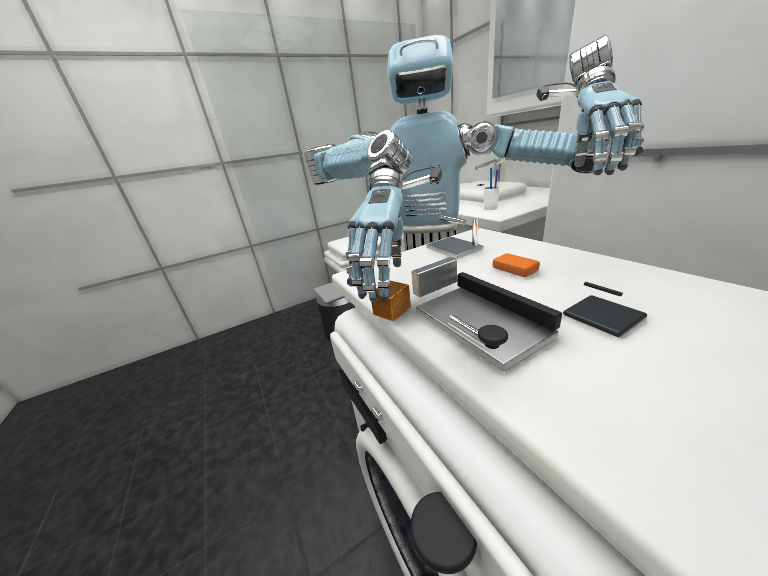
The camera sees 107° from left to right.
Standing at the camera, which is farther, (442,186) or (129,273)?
(129,273)

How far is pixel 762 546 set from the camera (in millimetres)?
206

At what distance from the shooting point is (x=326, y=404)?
153.8cm

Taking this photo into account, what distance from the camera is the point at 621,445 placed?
280 millimetres

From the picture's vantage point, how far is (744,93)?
74.1 cm

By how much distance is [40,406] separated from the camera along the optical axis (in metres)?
1.798

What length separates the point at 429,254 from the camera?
79.5 cm

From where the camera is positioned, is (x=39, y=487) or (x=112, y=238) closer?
(x=39, y=487)

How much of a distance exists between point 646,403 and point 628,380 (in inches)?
1.34

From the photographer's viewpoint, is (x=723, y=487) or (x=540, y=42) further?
(x=540, y=42)

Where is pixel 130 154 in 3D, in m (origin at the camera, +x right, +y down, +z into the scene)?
(-1.538, -0.810, 1.733)

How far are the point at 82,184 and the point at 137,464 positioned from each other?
5.236 ft

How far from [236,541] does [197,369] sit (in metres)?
1.222

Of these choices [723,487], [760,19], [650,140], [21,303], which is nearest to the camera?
[723,487]

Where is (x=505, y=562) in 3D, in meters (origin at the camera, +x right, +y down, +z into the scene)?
(0.111, 0.250, 0.260)

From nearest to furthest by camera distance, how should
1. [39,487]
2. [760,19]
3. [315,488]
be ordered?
[760,19], [315,488], [39,487]

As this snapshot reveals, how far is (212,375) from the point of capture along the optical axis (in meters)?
1.865

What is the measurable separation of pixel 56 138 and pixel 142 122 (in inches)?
16.35

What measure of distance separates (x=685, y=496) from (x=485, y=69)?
247.8 cm

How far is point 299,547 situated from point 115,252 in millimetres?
2028

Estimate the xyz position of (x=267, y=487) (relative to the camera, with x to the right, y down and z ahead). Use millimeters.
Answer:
(-484, 829, 1187)

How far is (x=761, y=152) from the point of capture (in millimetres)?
740

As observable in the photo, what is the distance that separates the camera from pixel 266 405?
5.193ft
